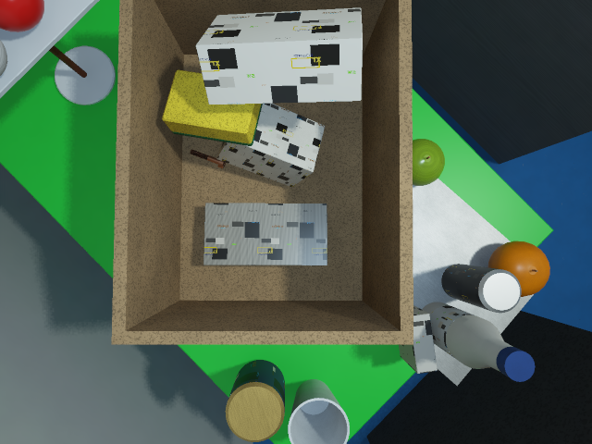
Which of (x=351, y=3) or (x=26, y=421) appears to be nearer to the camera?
(x=351, y=3)

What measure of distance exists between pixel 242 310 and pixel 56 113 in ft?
1.373

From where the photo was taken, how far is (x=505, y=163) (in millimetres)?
1311

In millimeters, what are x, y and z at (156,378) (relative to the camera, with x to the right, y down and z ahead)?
(-292, 329, 903)

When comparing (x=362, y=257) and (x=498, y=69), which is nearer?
(x=362, y=257)

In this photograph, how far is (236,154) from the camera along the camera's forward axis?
57.2 cm

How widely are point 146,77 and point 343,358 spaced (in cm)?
46.9

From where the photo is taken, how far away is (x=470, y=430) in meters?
0.938

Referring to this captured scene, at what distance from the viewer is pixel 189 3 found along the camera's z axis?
515mm

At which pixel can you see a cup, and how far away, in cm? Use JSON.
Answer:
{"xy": [317, 416], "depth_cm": 63.3}

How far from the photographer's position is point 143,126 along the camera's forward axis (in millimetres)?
476

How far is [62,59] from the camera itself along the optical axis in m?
0.586

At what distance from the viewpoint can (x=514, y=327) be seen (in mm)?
1114

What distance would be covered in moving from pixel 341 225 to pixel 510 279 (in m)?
0.240

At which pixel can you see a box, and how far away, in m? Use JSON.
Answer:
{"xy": [283, 56], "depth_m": 0.424}

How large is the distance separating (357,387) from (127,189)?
0.441 meters

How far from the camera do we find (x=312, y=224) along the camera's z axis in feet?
2.006

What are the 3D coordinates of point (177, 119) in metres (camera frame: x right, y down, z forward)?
(-0.137, -0.118, 0.497)

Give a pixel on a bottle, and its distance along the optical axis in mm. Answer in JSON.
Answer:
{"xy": [476, 342], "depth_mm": 481}

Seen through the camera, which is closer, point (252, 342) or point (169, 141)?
point (252, 342)

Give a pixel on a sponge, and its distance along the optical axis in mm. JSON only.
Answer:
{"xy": [205, 117], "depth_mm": 495}
